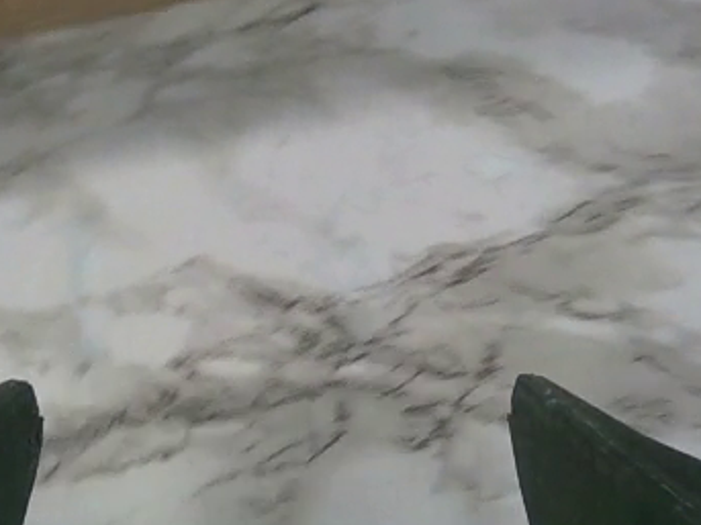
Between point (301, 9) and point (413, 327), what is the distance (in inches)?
5.39

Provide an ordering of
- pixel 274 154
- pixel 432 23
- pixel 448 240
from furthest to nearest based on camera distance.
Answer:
pixel 432 23, pixel 274 154, pixel 448 240

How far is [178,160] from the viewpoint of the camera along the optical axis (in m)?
0.261

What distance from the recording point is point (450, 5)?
290 mm

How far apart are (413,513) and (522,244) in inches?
3.32

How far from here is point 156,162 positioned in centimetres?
26.1

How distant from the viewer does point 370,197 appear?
24.7 centimetres

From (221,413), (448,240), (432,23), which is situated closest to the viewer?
(221,413)

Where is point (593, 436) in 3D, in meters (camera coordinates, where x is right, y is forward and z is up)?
(0.033, 0.111, -0.024)

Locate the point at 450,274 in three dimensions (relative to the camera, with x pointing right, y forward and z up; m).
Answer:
(0.028, 0.230, -0.004)

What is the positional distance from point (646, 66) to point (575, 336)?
103mm

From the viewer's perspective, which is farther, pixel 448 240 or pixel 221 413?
pixel 448 240

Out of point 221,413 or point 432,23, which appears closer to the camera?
point 221,413

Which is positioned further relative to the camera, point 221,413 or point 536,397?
point 221,413

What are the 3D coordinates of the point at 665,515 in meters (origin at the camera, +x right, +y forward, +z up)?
(0.033, 0.085, -0.027)

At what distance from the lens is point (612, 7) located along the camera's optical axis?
0.928ft

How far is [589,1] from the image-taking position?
0.285 meters

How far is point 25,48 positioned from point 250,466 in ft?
0.617

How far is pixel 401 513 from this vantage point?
0.638 feet

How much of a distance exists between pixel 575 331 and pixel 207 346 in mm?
101

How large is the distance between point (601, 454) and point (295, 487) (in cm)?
11.2

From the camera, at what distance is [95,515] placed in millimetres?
199

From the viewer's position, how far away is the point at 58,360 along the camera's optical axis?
0.225 metres
